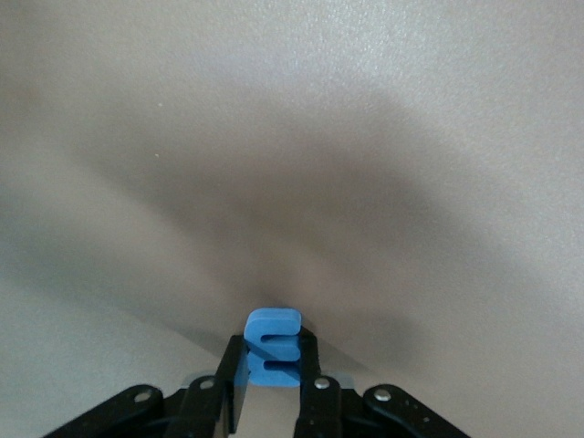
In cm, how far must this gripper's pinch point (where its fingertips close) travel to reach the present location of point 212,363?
2.9

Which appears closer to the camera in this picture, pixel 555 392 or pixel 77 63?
pixel 77 63

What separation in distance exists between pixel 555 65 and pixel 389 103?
0.053m

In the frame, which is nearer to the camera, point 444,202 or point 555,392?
point 444,202

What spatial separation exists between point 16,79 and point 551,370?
9.56 inches

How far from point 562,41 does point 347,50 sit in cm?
6.7

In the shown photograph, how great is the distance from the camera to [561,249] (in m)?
0.134

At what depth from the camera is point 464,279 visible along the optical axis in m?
0.141

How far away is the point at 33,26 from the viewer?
0.121 metres

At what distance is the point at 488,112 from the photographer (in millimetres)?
120

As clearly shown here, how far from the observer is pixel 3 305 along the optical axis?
162mm

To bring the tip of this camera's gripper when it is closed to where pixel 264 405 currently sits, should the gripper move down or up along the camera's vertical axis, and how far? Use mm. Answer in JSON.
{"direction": "down", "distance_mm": 27}

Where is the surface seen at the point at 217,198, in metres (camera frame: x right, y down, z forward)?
(-0.030, -0.010, 0.137)

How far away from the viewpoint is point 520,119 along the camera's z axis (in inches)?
4.70

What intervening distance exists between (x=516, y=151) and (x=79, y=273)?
0.181 meters

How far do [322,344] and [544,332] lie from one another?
0.093m

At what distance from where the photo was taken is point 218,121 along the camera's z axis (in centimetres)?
12.7

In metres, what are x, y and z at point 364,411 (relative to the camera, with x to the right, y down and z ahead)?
(0.022, 0.058, 0.109)

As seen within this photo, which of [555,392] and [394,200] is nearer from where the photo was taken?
[394,200]

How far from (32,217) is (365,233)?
137 mm

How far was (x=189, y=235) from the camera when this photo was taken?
0.471 ft

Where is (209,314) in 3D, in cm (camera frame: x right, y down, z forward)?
(-3.8, 4.0, 15.5)

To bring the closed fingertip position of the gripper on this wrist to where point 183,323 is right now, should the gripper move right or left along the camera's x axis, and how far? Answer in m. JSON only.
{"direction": "left", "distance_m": 0.039}

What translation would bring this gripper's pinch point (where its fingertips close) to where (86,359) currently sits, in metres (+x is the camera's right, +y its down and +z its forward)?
(-0.091, 0.004, 0.006)

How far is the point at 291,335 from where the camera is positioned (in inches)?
5.85
